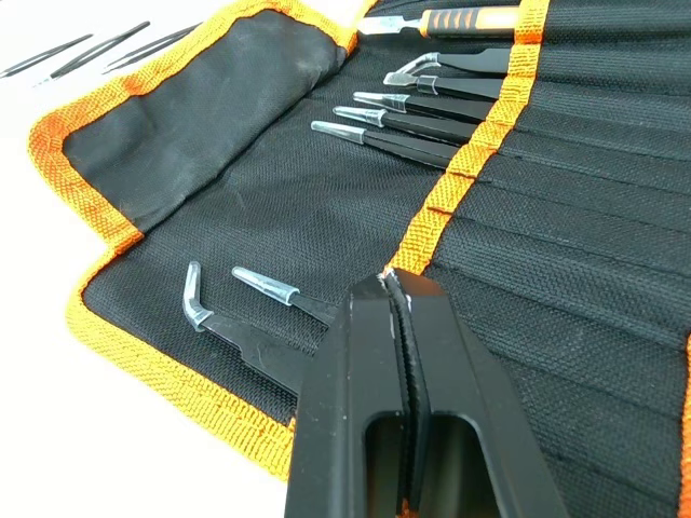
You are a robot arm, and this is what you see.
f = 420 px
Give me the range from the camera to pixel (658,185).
Pixel (658,185) sits about 0.106 meters away.
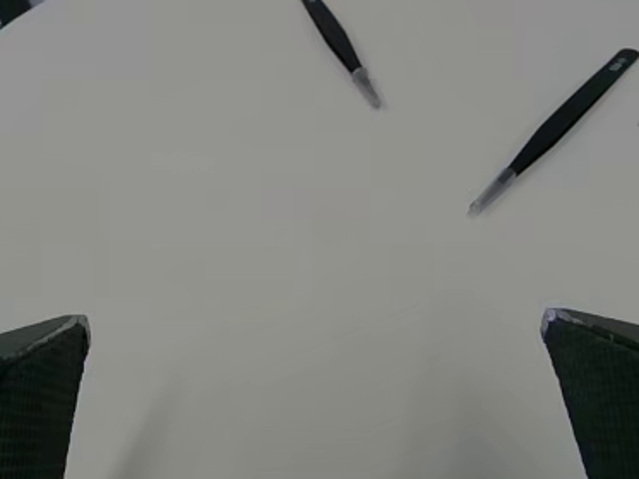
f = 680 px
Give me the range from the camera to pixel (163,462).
Pixel (163,462) sits about 0.156 meters away.
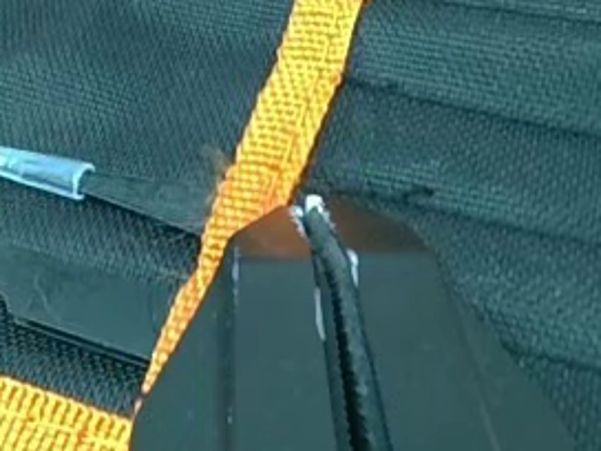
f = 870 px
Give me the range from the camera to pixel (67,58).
Pixel (67,58) sits about 0.123 meters away.
